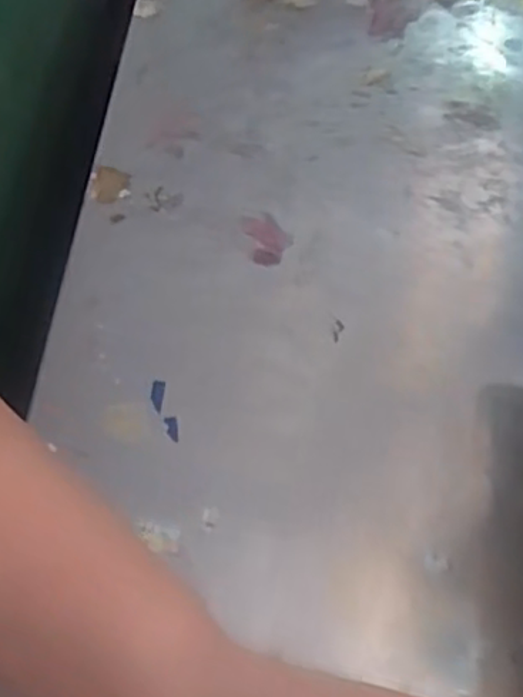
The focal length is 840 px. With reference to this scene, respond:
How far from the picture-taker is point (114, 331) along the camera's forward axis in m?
0.489

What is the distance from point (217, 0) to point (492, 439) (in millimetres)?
378

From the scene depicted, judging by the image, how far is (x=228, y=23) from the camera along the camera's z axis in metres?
0.614

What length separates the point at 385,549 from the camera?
1.443 feet

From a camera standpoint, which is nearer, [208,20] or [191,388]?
[191,388]

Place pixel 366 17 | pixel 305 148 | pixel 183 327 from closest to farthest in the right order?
pixel 183 327
pixel 305 148
pixel 366 17

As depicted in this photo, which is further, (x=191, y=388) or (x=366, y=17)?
(x=366, y=17)

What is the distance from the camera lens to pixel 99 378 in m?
0.471

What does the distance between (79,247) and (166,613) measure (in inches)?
11.84

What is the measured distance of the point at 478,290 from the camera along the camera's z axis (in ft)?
1.734

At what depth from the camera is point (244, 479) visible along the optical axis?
0.450 meters

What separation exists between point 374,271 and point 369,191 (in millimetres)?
61

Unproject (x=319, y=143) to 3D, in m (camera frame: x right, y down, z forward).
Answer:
(0.039, -0.139, 0.570)

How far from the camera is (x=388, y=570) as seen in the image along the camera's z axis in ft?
1.427

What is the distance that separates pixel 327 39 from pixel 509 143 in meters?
0.152

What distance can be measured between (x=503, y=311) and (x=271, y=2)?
29.5cm

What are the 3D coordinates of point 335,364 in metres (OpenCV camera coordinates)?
(0.042, 0.009, 0.492)

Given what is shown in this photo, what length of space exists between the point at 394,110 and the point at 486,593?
0.328 m

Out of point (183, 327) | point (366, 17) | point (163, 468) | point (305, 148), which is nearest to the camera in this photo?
point (163, 468)

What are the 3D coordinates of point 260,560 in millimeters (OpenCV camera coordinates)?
(-1, 108, 431)

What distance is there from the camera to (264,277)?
51.8 cm

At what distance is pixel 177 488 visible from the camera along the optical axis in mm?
443

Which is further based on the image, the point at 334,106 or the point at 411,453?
the point at 334,106
